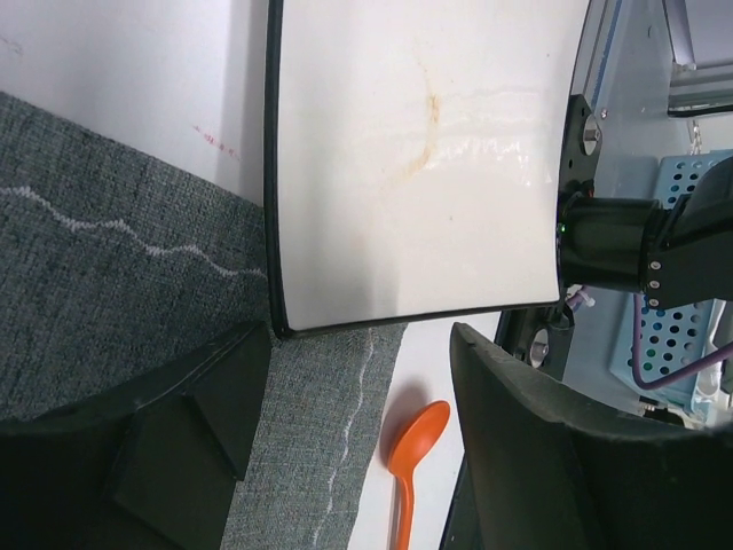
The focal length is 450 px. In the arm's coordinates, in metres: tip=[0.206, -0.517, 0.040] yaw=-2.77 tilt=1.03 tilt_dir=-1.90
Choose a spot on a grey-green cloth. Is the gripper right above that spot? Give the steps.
Grey-green cloth: at (133, 260)
Spot straight below the gripper: (320, 317)
Error right in the image ~ -0.060 m
Error up in the image ~ 0.025 m
Image right, in the arm's axes = (cos(yaw), sin(yaw)) = (cos(-2.77), sin(-2.77)) = (-0.932, -0.363)
Image up, in the arm's axes = (-sin(yaw), cos(yaw)) = (0.363, -0.932)
Move = error right * image right + error up * image up = -0.060 * (-0.932, -0.363) + 0.025 * (0.363, -0.932) = (0.065, -0.002) m
Target = tip + move = (0.206, -0.517) + (0.065, -0.002) = (0.271, -0.519) m
Length of the move = sqrt(0.065**2 + (-0.002)**2) = 0.065 m
Lined up (within 0.02 m)? 0.065 >= 0.02, so no
